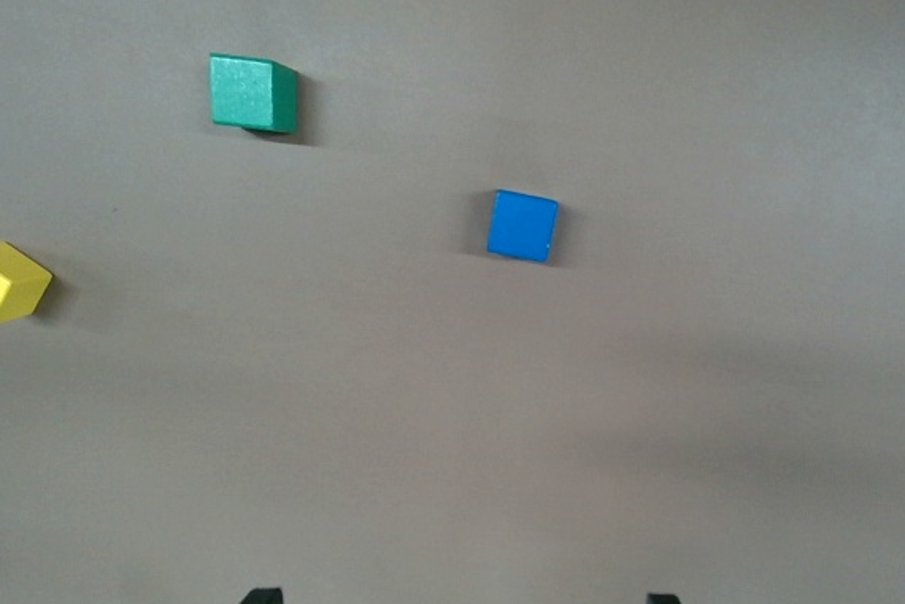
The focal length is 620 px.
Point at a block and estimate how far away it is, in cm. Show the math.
Pixel: (251, 89)
Endpoints: (209, 89), (296, 98)
Size in the image = sqrt((296 - 209)^2 + (98 - 89)^2) = 87 px
Physical size: about 6.4 cm
Distance = focal length * physical size / size in the image = 620 * 6.4 / 87 = 45.6 cm
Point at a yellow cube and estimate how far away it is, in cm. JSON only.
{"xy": [26, 280], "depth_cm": 53.2}
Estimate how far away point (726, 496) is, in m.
0.627
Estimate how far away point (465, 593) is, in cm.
67.1
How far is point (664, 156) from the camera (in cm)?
52.3
